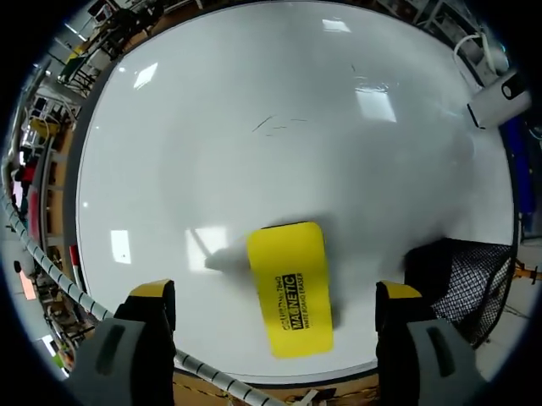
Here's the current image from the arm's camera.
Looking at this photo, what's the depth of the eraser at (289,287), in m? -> about 0.108 metres
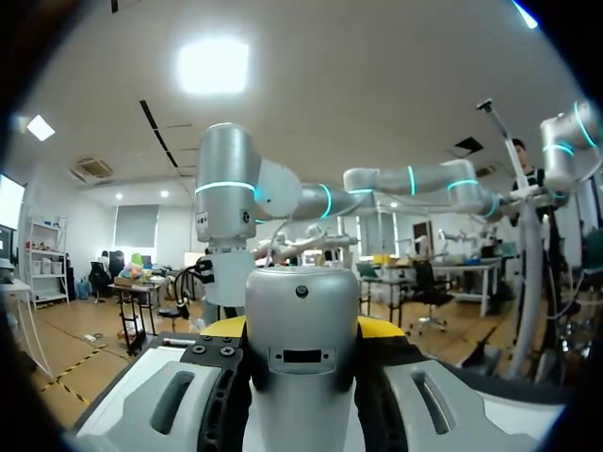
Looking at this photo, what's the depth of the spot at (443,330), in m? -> about 1.824 metres
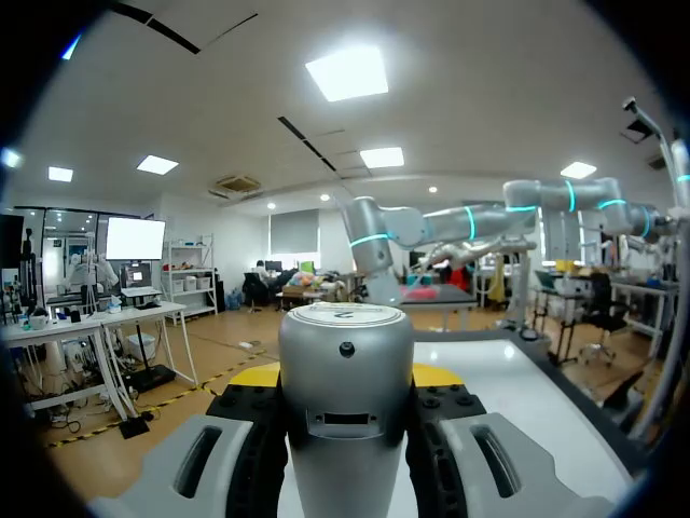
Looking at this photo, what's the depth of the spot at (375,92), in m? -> about 1.635 metres
